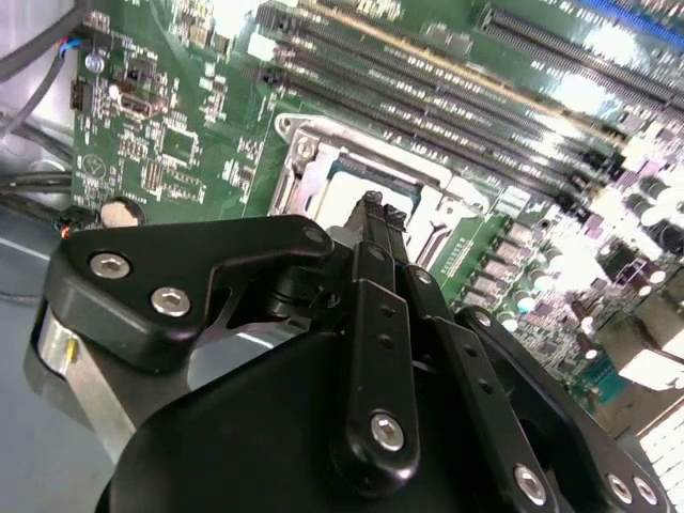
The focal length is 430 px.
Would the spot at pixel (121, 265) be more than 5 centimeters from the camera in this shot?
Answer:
Yes
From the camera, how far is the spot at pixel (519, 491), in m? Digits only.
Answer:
0.062
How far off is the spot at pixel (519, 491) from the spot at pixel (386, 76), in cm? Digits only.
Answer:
15.0
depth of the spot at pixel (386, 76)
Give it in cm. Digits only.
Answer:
16.9
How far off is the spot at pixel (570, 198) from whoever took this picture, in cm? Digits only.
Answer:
17.9
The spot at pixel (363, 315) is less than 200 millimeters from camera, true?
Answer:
Yes
